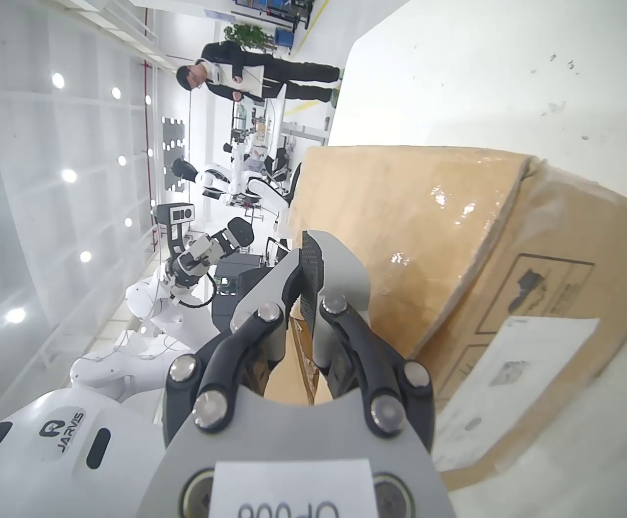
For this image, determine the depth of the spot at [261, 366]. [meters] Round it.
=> 0.08 meters
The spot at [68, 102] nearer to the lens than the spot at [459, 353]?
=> No
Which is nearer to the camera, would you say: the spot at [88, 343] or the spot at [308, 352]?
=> The spot at [308, 352]
